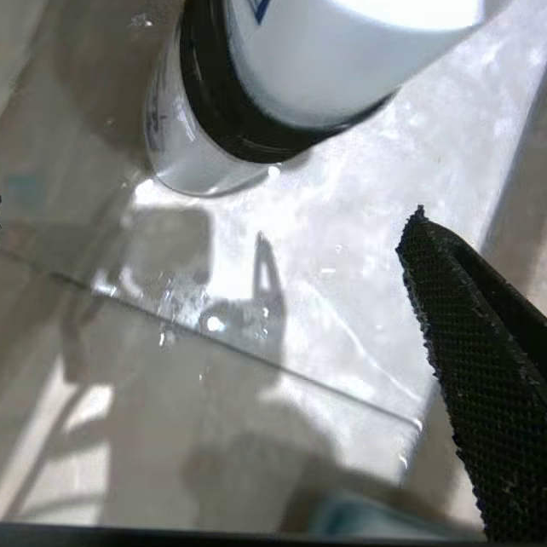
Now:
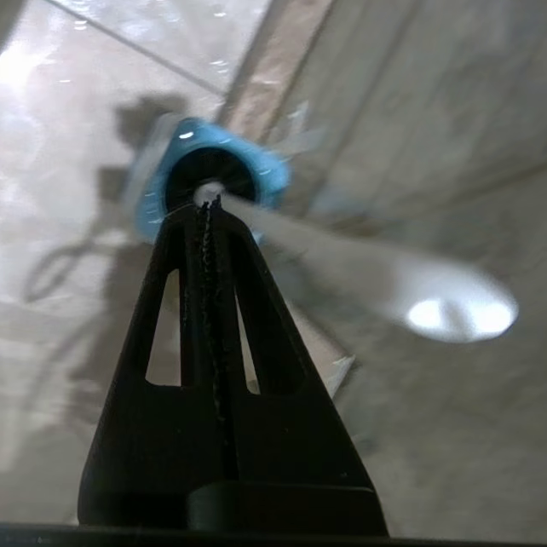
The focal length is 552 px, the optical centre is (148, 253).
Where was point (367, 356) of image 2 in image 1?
out of view
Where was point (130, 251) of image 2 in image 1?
out of view
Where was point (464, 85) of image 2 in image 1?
out of view
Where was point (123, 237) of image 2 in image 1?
out of view
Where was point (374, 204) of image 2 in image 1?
out of view
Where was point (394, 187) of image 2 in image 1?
out of view
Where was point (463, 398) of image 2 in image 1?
out of view
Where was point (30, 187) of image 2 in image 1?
out of view
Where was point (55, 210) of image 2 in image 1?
out of view
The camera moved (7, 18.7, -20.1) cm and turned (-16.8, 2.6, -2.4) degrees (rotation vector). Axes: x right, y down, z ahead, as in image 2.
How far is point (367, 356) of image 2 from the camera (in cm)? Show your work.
Match in image 1: out of view, so can't triangulate
Depth by eye ≈ 65.8 cm
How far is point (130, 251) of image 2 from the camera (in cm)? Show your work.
Match in image 1: out of view, so can't triangulate
Depth by eye ≈ 61.1 cm
